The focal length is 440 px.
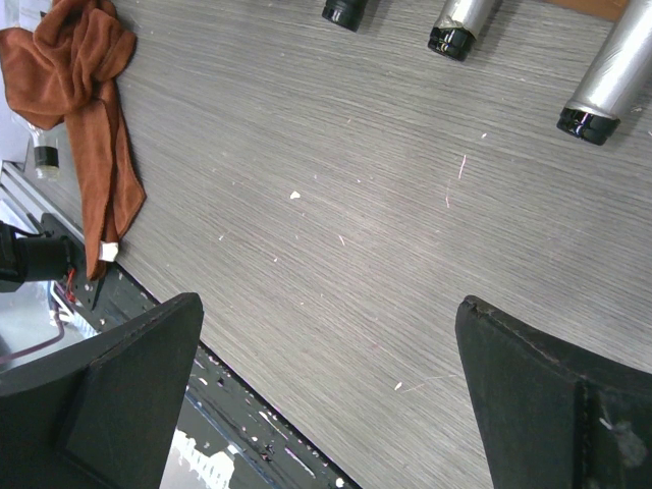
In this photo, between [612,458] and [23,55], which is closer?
[612,458]

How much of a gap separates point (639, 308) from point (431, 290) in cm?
12.7

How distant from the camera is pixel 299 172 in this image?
0.397 metres

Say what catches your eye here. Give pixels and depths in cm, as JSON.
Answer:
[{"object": "table", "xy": [367, 204], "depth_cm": 35.4}, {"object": "rag", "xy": [79, 92], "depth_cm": 56.4}]

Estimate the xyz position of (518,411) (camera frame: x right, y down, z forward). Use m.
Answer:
(0.044, 0.038, 0.099)

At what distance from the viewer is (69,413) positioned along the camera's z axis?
7.8 centimetres

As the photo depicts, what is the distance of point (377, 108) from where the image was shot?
349mm

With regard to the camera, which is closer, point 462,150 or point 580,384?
point 580,384

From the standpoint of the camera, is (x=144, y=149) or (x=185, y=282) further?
(x=144, y=149)

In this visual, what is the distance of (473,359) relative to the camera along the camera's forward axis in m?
0.130

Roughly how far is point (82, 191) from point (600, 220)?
60.5cm

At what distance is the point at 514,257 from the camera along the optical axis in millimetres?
287

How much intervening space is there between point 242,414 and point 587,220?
1.155ft

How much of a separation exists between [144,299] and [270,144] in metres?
0.268

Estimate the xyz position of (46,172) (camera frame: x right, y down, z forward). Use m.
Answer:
(-0.397, -0.102, 0.629)

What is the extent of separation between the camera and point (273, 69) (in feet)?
1.362

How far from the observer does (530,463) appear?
0.305 feet

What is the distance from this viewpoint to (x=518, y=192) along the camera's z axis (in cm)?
28.6
